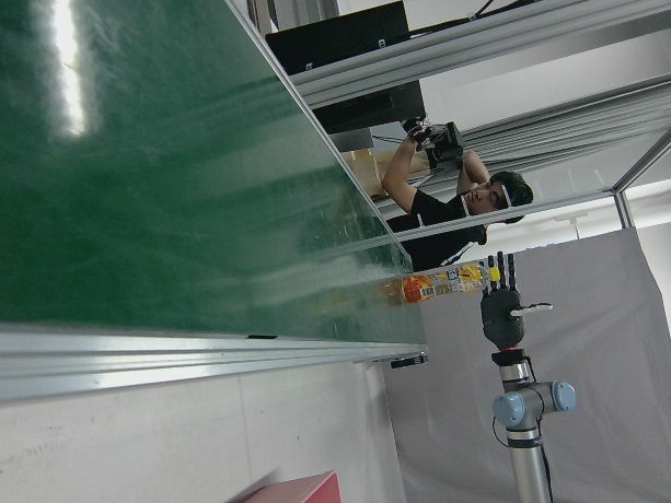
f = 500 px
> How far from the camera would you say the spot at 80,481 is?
Roughly 0.410 m.
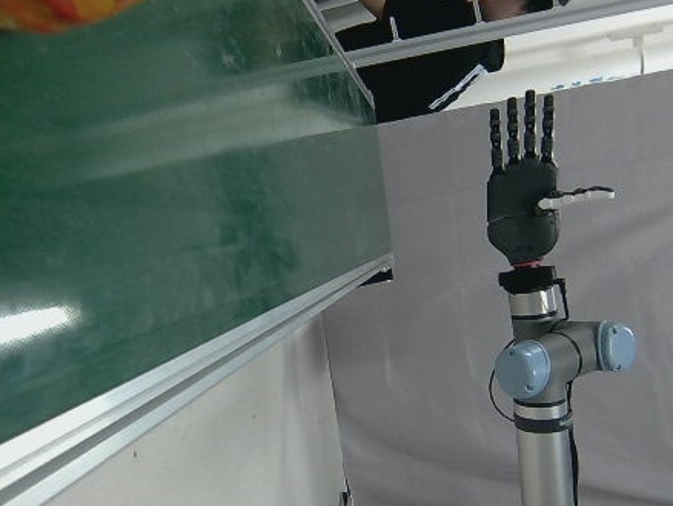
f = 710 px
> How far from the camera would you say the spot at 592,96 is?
Roughly 1.441 m.
